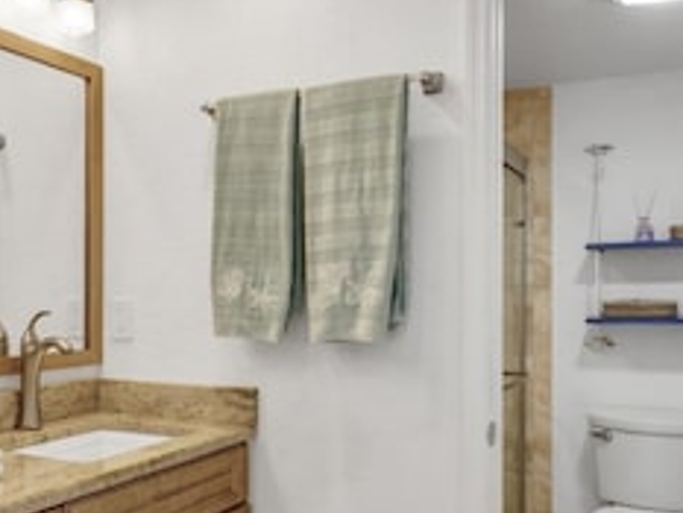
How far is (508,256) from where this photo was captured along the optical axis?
9.41 feet

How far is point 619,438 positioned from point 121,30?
2.16 metres

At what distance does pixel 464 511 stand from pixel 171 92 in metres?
1.25

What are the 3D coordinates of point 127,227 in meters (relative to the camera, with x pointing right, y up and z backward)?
(-0.59, 0.08, -1.97)

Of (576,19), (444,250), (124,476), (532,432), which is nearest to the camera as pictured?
(124,476)

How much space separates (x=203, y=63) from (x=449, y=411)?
106 cm

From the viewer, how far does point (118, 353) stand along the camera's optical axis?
197 centimetres

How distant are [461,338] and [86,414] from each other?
1.01 metres

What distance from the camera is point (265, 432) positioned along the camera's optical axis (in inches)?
70.8

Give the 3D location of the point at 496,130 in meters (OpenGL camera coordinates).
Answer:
(0.33, 0.27, -1.67)

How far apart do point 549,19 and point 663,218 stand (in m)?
0.96

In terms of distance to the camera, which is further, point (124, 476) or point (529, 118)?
point (529, 118)

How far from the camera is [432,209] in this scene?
1657 mm

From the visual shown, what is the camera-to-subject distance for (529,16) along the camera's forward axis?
7.80 feet

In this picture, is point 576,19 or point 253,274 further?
point 576,19

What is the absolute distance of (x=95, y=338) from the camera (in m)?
1.96

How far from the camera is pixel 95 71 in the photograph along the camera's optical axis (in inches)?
78.1

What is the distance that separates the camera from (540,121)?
3.07 m

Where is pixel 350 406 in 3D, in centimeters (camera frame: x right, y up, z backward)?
(1, -35, -171)

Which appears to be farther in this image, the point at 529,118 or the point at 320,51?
the point at 529,118

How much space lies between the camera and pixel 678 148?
2893 mm

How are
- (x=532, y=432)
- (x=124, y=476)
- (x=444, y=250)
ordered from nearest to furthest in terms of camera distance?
(x=124, y=476), (x=444, y=250), (x=532, y=432)

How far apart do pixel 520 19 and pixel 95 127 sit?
1350 millimetres
